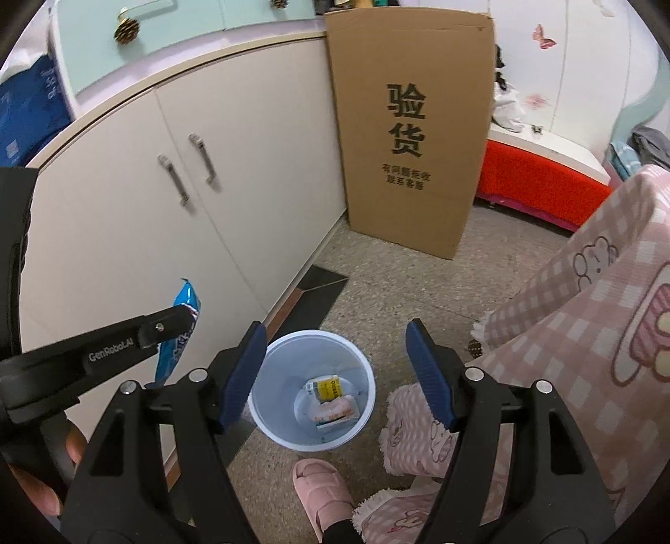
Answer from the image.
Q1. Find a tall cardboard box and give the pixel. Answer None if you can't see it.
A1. [413, 126]

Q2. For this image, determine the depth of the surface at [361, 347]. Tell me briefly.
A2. 0.747 m or so.

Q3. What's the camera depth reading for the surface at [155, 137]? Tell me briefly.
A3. Its depth is about 0.305 m.

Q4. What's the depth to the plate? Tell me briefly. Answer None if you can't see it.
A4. None

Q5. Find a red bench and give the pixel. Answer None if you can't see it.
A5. [540, 184]

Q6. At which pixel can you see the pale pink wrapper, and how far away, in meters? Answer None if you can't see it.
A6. [337, 412], 0.551 m

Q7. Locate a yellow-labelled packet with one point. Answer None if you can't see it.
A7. [325, 387]

